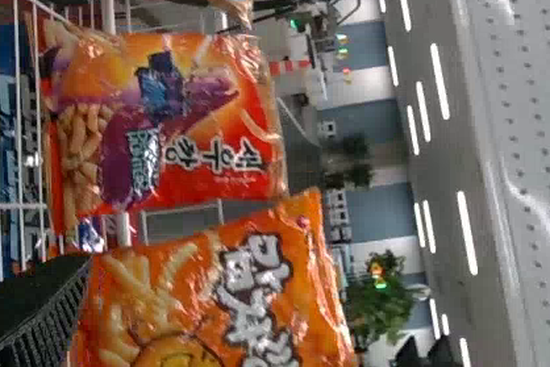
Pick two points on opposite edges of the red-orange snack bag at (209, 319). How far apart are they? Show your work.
Real size ≈ 21.1 cm
Endpoints: (83, 359), (335, 281)
Size in pixels = √((335 - 83)² + (359 - 281)²) = 264 px
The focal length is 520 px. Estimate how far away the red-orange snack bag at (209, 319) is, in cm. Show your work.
Distance from the camera = focal length × real size / size in pixels = 520 × 21.1 / 264 = 41.6 cm
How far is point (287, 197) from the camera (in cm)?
49.7
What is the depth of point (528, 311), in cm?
43.4
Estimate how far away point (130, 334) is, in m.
0.387
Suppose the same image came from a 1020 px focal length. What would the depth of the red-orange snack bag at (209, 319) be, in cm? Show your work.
Distance from the camera = focal length × real size / size in pixels = 1020 × 21.1 / 264 = 81.5 cm
